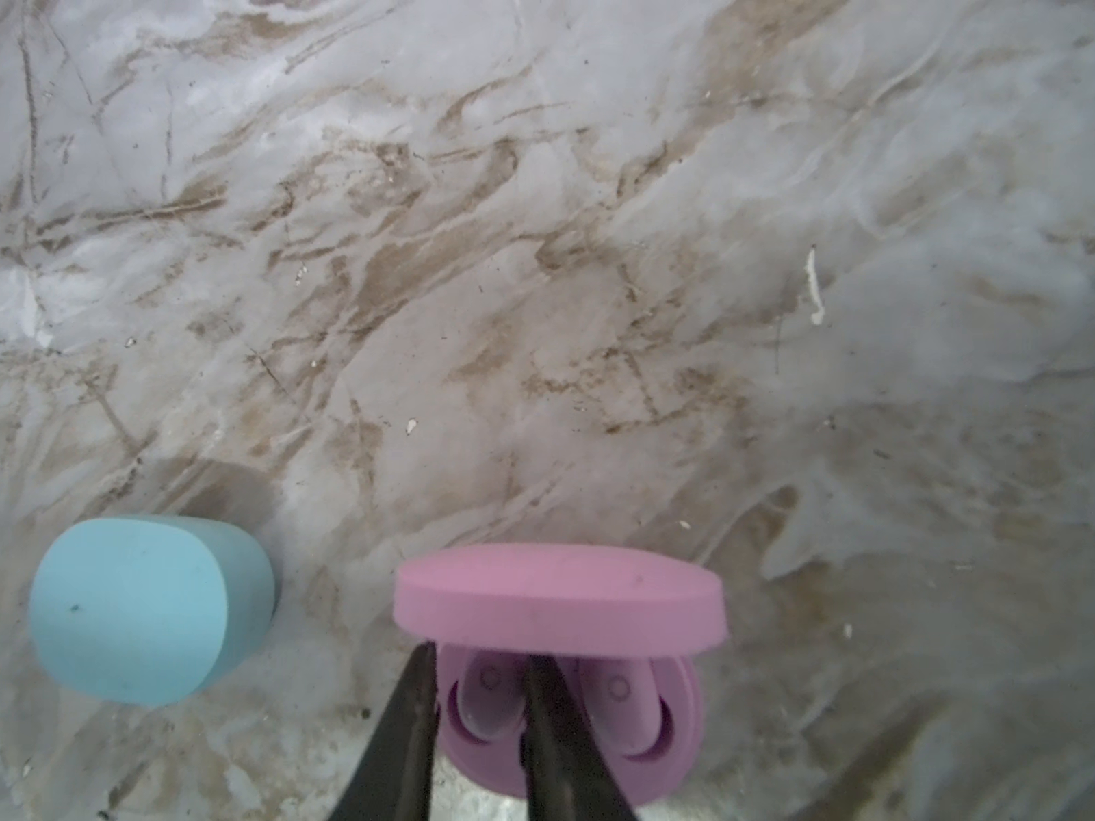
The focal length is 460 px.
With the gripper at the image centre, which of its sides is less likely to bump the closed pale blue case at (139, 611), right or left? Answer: right
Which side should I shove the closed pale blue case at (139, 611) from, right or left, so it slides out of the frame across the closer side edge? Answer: right
